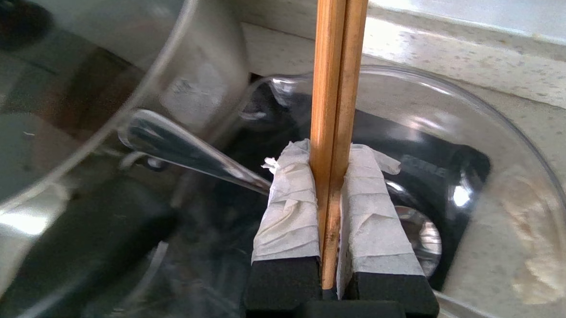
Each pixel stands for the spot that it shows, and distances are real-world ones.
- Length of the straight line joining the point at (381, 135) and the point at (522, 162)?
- roughly 96 millimetres
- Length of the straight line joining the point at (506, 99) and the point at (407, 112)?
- roughly 71 millimetres
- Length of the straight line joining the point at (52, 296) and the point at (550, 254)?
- roughly 248 millimetres
